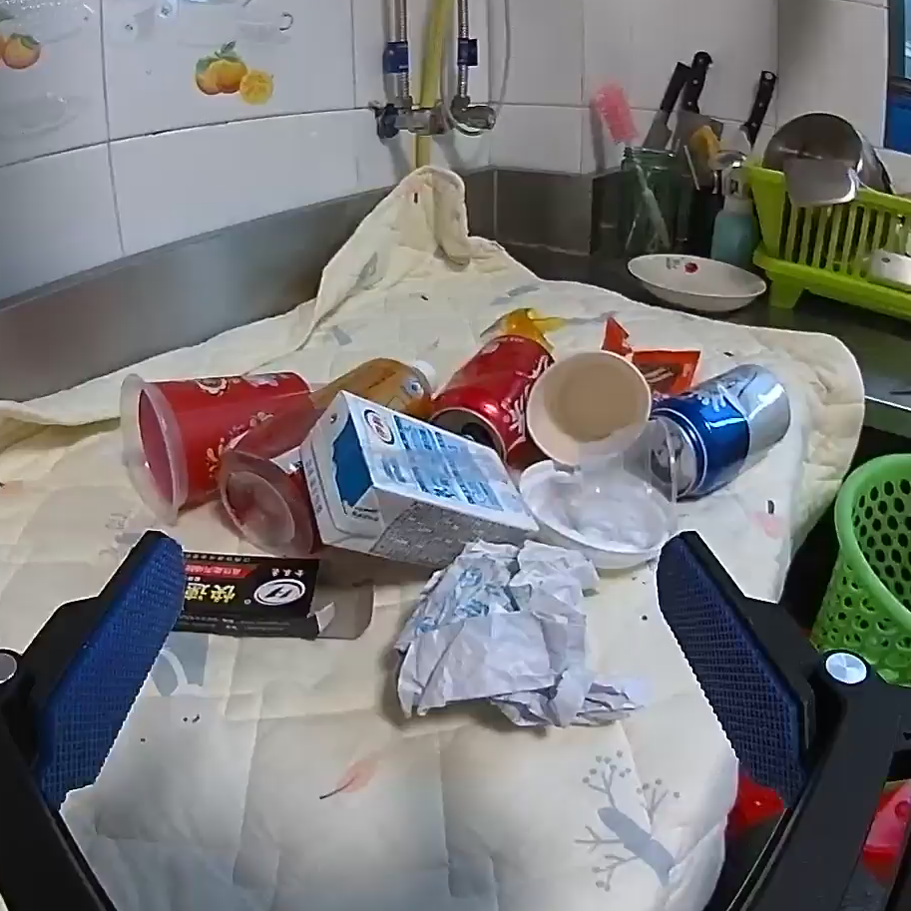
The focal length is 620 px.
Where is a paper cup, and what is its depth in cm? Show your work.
Pixel: (592, 401)
Opposite edges: (526, 408), (650, 408)
Apparent size = 650 − 526 = 124 px
Actual size ≈ 7.6 cm
Depth = focal length × actual size / apparent size = 620 × 7.6 / 124 = 38.0 cm
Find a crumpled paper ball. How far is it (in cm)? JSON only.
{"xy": [507, 636], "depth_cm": 21.6}
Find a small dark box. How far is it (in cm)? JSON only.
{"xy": [247, 596], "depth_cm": 27.1}
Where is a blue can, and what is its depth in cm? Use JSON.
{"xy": [716, 426], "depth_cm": 34.1}
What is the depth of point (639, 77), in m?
0.974
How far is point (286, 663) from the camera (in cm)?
26.0
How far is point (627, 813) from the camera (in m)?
0.183
